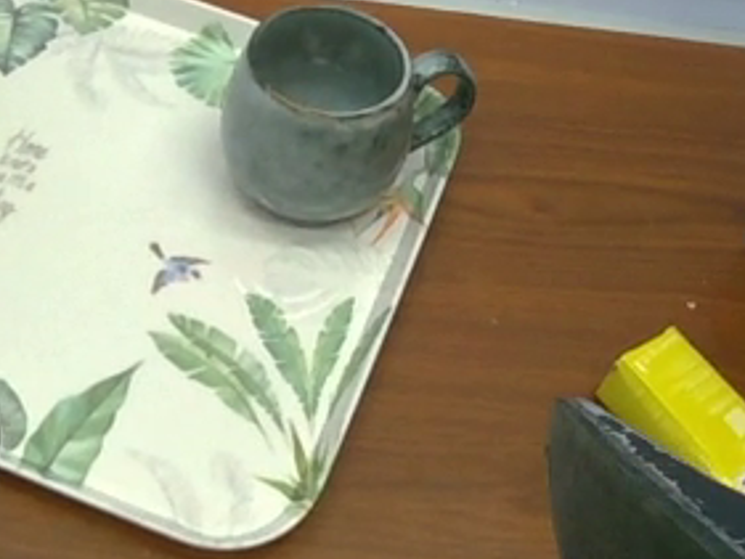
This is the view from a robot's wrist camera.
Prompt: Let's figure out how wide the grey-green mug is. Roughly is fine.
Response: 9 cm.

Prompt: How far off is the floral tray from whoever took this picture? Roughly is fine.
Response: 49 cm.

